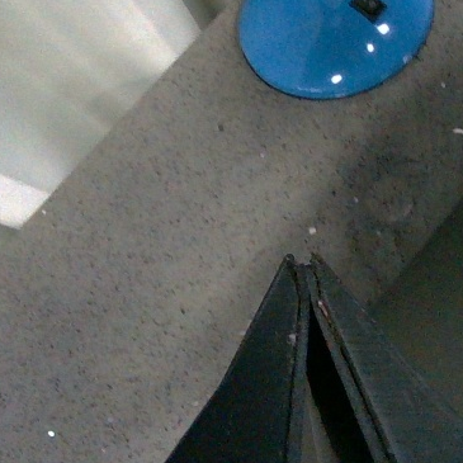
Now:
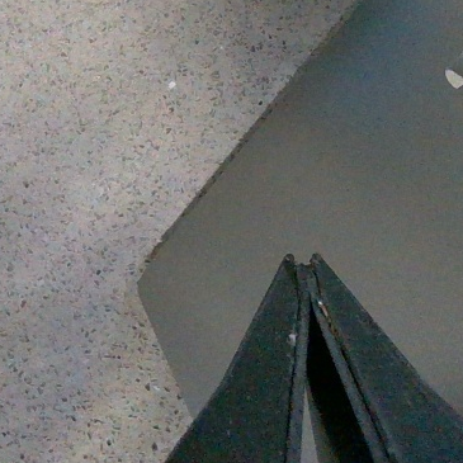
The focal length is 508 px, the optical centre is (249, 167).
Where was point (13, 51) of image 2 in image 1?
[171, 190]
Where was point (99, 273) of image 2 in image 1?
hidden
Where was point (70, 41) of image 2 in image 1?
[221, 185]
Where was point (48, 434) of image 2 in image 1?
out of view
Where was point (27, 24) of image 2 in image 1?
[183, 167]
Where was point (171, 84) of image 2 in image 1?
[312, 230]
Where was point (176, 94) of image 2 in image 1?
[317, 240]
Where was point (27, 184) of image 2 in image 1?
[184, 312]
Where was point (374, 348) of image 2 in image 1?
on the gripper
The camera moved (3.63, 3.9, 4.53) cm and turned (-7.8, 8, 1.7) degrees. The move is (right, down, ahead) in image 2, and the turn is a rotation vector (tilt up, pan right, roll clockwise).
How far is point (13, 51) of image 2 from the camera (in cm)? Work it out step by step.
Same point in image 1: (171, 190)
Lens distortion: small
Without the rotation = (171, 190) rotated by (7.8, -8, -1.7) degrees = (96, 124)
Shift in x = 96 − 13 = 83 px
Pixels from centre = 96 − 249 = -153 px
Depth = (focal length × move right − pixels from centre × move ahead) ÷ shift = (508 × 3.63 − (-153) × 4.53) ÷ 83 = (1844.04 − (-693.09)) ÷ 83 = 2537.13 ÷ 83 = 30.6 cm
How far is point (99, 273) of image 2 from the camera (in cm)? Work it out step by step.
Same point in image 1: hidden, so can't triangulate
Depth ≈ 24.4 cm
